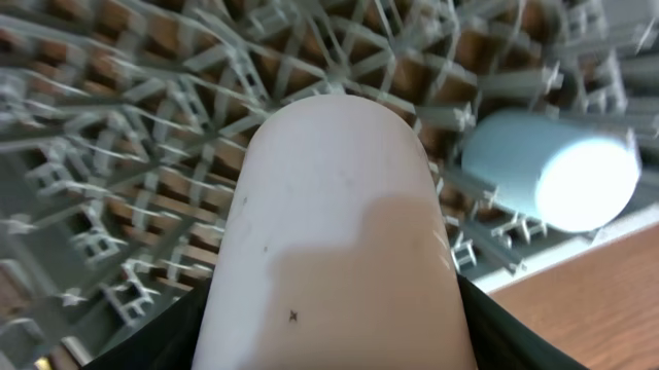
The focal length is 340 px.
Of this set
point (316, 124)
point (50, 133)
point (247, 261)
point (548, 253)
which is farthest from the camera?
point (548, 253)

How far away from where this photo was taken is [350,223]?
0.07 meters

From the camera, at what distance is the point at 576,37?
244mm

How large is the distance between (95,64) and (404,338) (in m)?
0.29

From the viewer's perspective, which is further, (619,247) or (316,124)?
(619,247)

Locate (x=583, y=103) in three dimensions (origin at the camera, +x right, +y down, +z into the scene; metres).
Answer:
(0.206, -0.064, 0.265)

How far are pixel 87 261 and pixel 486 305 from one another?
319 millimetres

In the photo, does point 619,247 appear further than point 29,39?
Yes

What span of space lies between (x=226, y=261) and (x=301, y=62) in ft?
0.67

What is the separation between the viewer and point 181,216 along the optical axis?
279 millimetres

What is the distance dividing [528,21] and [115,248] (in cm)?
37.9

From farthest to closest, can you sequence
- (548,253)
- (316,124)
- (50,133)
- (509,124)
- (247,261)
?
(548,253)
(50,133)
(509,124)
(316,124)
(247,261)

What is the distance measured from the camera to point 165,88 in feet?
0.83

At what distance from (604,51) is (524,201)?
0.15 metres

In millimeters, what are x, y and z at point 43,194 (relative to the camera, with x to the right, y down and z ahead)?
(-231, 9, 270)

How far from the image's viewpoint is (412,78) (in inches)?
10.41

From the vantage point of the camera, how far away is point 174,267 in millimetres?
282

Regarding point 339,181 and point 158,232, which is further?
point 158,232

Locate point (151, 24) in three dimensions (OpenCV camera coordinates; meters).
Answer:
(-0.131, -0.120, 0.249)

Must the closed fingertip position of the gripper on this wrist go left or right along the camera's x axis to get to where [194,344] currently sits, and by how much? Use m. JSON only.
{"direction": "left", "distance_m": 0.034}

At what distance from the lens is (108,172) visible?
0.880 feet

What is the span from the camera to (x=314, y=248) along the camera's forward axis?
0.230ft

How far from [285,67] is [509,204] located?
18.4cm

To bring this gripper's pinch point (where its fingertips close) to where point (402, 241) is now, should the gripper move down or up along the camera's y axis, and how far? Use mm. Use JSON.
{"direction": "up", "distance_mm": 22}

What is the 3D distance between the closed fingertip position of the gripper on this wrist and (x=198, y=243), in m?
0.23

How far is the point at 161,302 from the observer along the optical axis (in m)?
0.30

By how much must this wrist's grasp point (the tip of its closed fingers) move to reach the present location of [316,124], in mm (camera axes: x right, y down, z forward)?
(-3, -52, 1)
